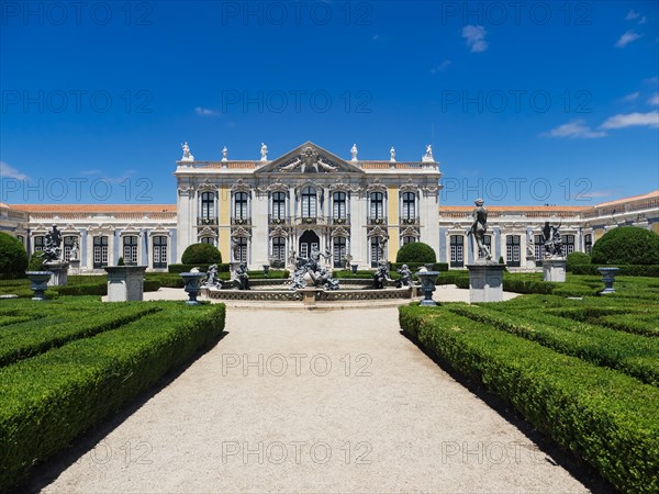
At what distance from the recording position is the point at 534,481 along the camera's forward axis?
3.31 m

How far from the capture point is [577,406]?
3172 mm

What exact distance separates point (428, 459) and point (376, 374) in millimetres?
2434

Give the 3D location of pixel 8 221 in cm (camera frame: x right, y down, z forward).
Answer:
(-2445, -196, 3409)

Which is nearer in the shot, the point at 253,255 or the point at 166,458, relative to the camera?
the point at 166,458

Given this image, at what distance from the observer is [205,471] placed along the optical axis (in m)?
3.48

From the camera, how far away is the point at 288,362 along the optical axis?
6797 millimetres

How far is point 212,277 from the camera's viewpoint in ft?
55.5

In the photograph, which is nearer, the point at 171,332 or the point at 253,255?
the point at 171,332

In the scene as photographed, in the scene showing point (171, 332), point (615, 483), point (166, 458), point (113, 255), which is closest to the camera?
point (615, 483)

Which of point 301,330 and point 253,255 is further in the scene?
point 253,255

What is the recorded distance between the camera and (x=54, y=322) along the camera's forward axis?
6559 mm

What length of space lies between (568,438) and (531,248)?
3420 cm

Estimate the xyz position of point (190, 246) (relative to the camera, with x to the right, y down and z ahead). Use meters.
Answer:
(-9.81, -0.04, 31.62)

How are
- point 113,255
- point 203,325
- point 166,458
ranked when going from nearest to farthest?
point 166,458
point 203,325
point 113,255

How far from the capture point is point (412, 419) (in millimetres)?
4512

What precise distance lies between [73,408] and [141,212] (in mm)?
37365

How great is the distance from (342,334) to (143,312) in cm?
376

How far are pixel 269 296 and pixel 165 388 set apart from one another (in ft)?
26.6

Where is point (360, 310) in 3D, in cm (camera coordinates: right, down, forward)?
(89, 180, 1279)

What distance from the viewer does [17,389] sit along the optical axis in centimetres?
330

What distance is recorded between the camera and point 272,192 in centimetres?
3731

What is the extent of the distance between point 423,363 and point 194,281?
18.6 feet
